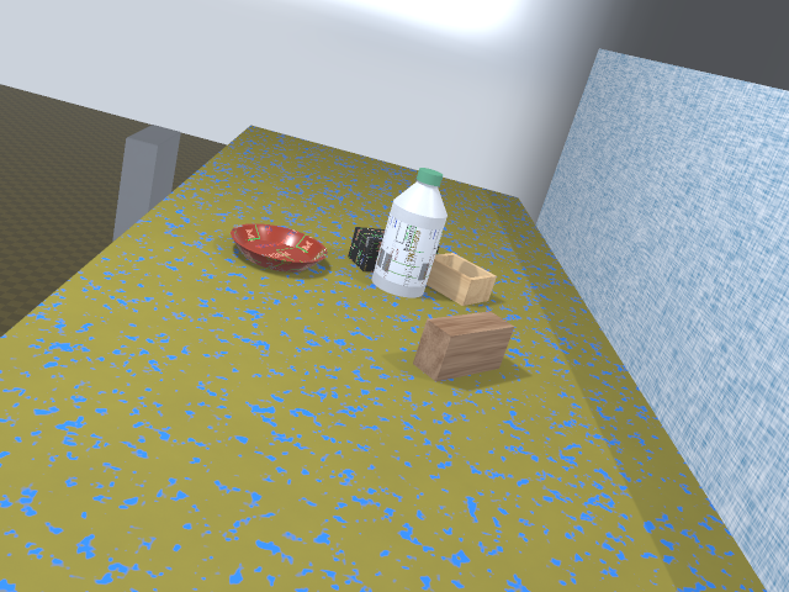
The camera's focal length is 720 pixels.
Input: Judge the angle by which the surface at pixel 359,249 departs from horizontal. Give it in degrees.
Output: 90°
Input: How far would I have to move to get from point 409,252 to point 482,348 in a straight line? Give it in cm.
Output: 18.6 centimetres
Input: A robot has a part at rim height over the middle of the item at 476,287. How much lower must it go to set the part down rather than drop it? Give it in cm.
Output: 3.1 centimetres
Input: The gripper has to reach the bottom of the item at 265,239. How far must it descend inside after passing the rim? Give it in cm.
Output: 1.6 centimetres
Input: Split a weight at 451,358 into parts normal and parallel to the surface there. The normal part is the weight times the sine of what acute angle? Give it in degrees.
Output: 0°
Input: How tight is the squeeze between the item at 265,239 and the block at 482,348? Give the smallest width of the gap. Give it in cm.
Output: 20.3 centimetres
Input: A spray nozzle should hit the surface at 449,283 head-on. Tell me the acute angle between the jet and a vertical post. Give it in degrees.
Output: 90°
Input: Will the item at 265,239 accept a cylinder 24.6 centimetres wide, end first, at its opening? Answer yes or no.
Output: No
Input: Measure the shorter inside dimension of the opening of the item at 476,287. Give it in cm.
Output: 4.6 centimetres
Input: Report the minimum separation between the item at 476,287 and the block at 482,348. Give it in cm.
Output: 13.1 centimetres
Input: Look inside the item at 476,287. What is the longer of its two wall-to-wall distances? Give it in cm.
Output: 6.5 centimetres
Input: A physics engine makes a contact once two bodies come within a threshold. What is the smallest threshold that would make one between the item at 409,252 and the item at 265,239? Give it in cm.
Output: 6.3 centimetres
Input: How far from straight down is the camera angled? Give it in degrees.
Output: 69°
